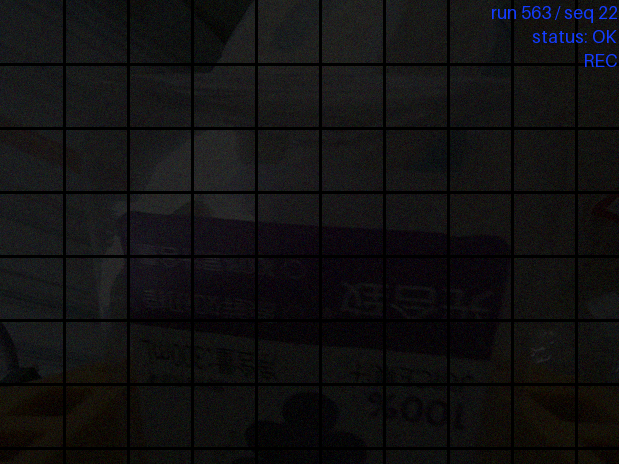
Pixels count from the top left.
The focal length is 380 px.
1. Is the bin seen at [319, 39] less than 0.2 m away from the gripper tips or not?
No
